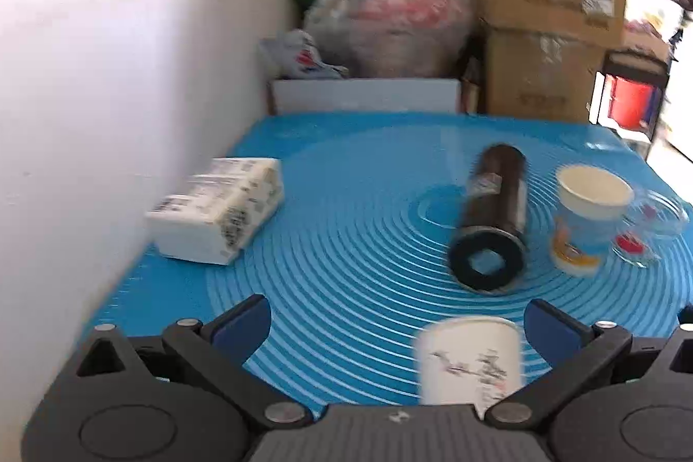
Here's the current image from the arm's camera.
Query: To centre the black cylinder near <487, 251> by extending the frame, which side should I extend, right or left?
Result: right
Query: A laser rangefinder at the camera fires one pulse that strikes both the black cylinder near <487, 251> and the white cup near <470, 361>. Does the reflection off the black cylinder near <487, 251> come back later?
Result: yes
Query: Mirror this picture across its vertical midline: is the white carton near <208, 223> now right or left of centre?
Result: right
Query: If depth keying removed only the more distant of the white cup and the black cylinder near <487, 251>, would the black cylinder near <487, 251> disappear from the picture?
Result: yes
